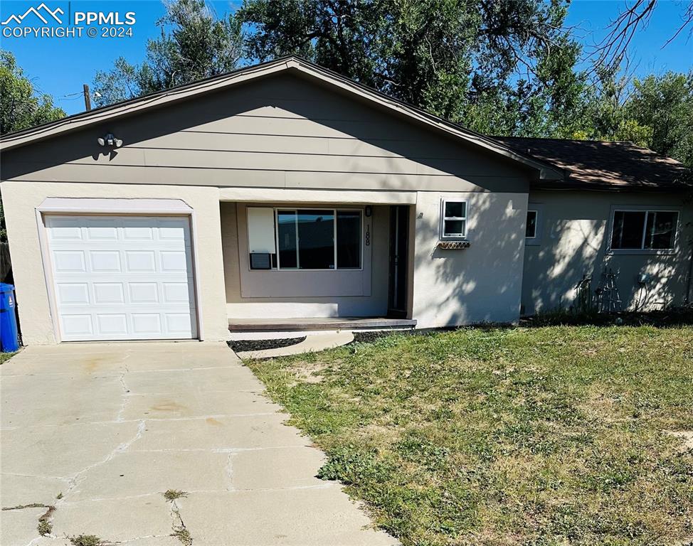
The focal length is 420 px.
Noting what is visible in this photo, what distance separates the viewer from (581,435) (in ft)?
13.2

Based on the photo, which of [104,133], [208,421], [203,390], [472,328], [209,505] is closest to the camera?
[209,505]

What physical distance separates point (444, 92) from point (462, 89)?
0.73 meters

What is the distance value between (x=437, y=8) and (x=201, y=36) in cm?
1054

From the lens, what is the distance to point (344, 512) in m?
2.95

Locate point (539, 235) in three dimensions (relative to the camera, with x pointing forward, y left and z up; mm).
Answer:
(9617, -4417, 854)

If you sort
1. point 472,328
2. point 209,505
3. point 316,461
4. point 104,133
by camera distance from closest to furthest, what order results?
1. point 209,505
2. point 316,461
3. point 104,133
4. point 472,328

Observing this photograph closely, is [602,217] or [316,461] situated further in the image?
[602,217]

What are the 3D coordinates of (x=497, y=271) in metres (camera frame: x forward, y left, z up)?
(8.68, -3.12, 0.04)

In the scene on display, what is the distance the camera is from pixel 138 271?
7.38 metres

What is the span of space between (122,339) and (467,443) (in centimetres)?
630

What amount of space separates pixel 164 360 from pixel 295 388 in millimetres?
2508

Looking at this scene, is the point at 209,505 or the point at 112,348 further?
the point at 112,348

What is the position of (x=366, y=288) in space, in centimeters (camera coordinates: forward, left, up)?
(929, -43, -34)

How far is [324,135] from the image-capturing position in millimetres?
7637

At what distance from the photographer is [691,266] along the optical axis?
33.8ft

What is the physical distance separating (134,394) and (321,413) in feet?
7.93

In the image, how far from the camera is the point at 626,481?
3.26 metres

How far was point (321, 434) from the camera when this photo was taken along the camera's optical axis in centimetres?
417

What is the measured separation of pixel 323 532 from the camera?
9.02ft

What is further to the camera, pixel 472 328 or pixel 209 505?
pixel 472 328

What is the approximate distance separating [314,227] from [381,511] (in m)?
6.63

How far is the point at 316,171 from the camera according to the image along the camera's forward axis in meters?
7.72
